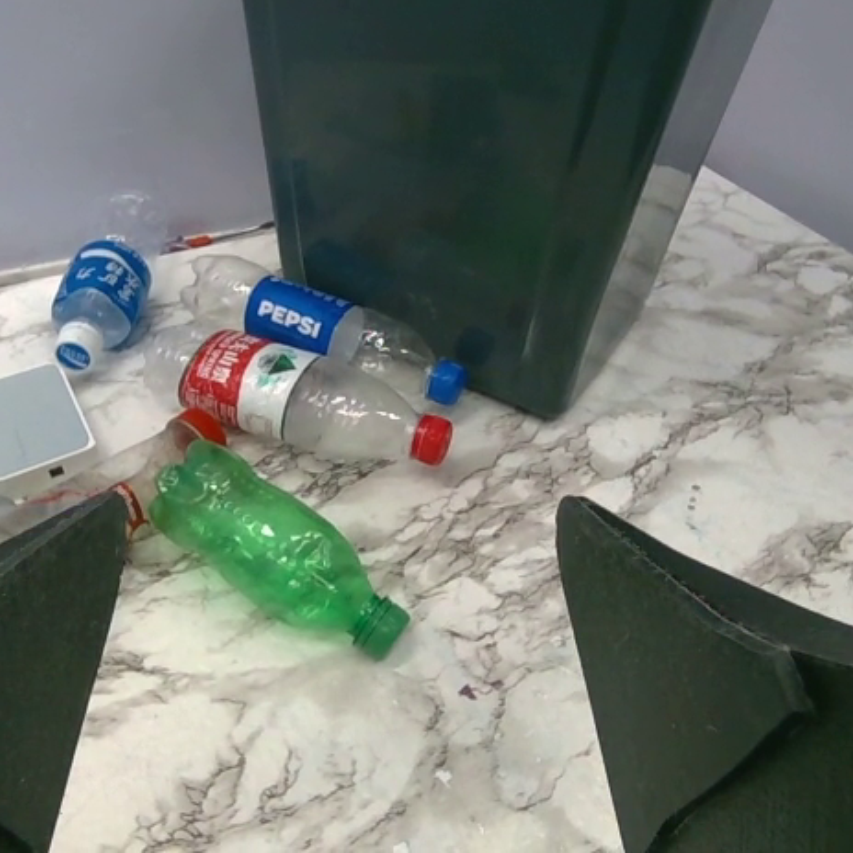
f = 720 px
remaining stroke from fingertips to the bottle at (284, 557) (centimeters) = 11
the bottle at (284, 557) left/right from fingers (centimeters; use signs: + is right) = -4
